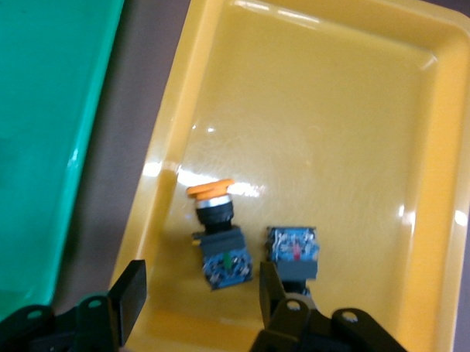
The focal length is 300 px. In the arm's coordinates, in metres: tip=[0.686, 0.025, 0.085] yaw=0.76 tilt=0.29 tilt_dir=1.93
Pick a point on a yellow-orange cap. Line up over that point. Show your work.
Yellow-orange cap: pixel (212, 189)
Spot straight below the gripper: (200, 261)
Offset right in the image ≈ 0.011 m
Offset up in the image ≈ 0.052 m
Image right, in the arm's axes = (cos(yaw), sin(yaw)) = (cos(0.76), sin(0.76)) = (0.725, 0.689)
Image up, in the arm's axes = (-sin(yaw), cos(yaw)) = (-0.689, 0.725)
Move = offset right · image right + offset up · image up = 0.011 · (0.725, 0.689) + 0.052 · (-0.689, 0.725) = (-0.028, 0.045) m
New position = tip + move = (0.686, 0.025) + (-0.028, 0.045) = (0.658, 0.070) m
Distance to move = √((-0.028)² + 0.045²) = 0.053 m
Lined up already (within 0.02 m)? 0.053 ≥ 0.02, so no
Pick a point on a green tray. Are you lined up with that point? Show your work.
Green tray: pixel (44, 32)
Spot straight below the gripper: (200, 261)
Offset right in the image ≈ -0.131 m
Offset up in the image ≈ 0.189 m
Image right, in the arm's axes = (cos(yaw), sin(yaw)) = (cos(0.76), sin(0.76)) = (0.725, 0.689)
Image up, in the arm's axes = (-sin(yaw), cos(yaw)) = (-0.689, 0.725)
Move = offset right · image right + offset up · image up = -0.131 · (0.725, 0.689) + 0.189 · (-0.689, 0.725) = (-0.225, 0.047) m
New position = tip + move = (0.686, 0.025) + (-0.225, 0.047) = (0.461, 0.072) m
Distance to move = √((-0.225)² + 0.047²) = 0.230 m
Lined up (within 0.02 m)? 0.230 ≥ 0.02, so no
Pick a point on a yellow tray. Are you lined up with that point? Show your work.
Yellow tray: pixel (317, 93)
Spot straight below the gripper: (200, 261)
Offset right in the image ≈ 0.110 m
Offset up in the image ≈ 0.141 m
Image right, in the arm's axes = (cos(yaw), sin(yaw)) = (cos(0.76), sin(0.76)) = (0.725, 0.689)
Image up, in the arm's axes = (-sin(yaw), cos(yaw)) = (-0.689, 0.725)
Move = offset right · image right + offset up · image up = 0.110 · (0.725, 0.689) + 0.141 · (-0.689, 0.725) = (-0.017, 0.178) m
New position = tip + move = (0.686, 0.025) + (-0.017, 0.178) = (0.669, 0.203) m
Distance to move = √((-0.017)² + 0.178²) = 0.179 m
Lined up (within 0.02 m)? 0.179 ≥ 0.02, so no
